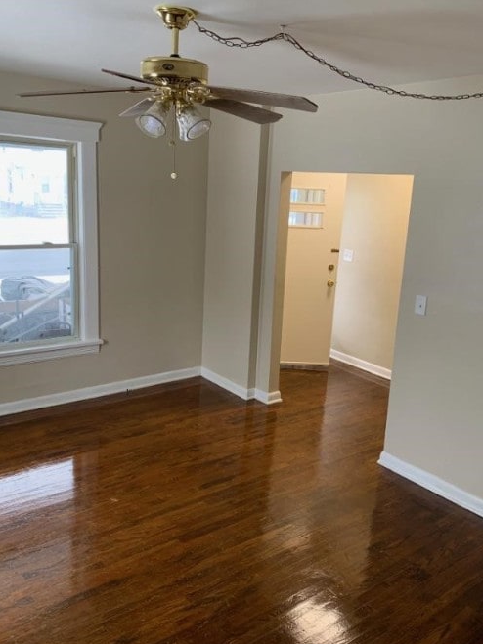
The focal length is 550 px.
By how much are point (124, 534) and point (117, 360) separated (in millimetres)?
2145

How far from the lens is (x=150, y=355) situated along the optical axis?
16.6ft

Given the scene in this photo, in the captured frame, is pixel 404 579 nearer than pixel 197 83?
No

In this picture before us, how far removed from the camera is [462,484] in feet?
11.1

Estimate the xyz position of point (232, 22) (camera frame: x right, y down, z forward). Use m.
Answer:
(-0.04, -1.24, 2.31)

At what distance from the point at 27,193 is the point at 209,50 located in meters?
2.04

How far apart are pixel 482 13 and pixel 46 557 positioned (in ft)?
9.86

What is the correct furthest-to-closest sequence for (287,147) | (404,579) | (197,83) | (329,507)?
(287,147) > (329,507) > (404,579) > (197,83)

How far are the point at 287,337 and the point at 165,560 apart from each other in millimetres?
3235

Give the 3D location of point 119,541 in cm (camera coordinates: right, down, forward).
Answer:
(-63, 115, 286)

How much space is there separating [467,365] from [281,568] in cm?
159

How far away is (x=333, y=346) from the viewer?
6283mm

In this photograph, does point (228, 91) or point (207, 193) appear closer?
point (228, 91)

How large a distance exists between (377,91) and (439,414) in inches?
82.6

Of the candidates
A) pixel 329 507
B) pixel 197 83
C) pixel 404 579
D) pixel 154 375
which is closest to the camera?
pixel 197 83

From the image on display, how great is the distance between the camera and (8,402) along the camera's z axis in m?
4.34

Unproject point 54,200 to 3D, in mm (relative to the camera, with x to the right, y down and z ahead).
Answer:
(-1462, -946, 4312)

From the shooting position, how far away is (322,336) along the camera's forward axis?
5.73 m

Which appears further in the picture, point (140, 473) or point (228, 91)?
point (140, 473)

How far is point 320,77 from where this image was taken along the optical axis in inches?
132

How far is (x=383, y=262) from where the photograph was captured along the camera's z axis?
5.59m

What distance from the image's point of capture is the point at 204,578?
8.64ft

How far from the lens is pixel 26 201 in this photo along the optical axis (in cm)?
418
